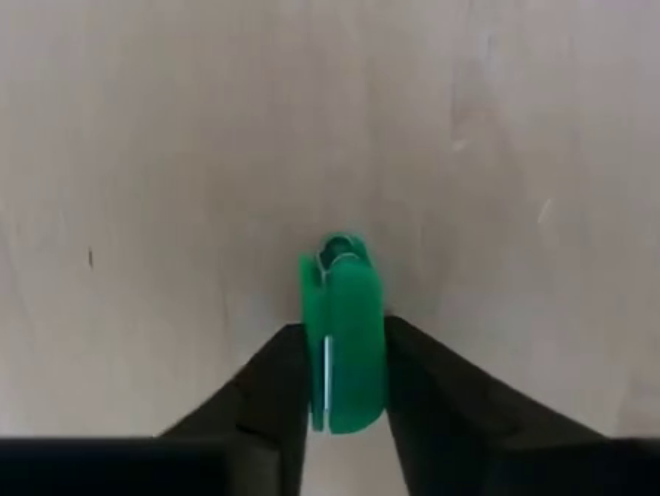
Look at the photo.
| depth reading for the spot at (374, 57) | 0.083 metres. |
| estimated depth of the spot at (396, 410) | 0.091 metres. |
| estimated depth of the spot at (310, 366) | 0.088 metres. |
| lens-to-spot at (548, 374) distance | 0.109 metres. |
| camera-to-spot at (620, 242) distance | 0.097 metres. |
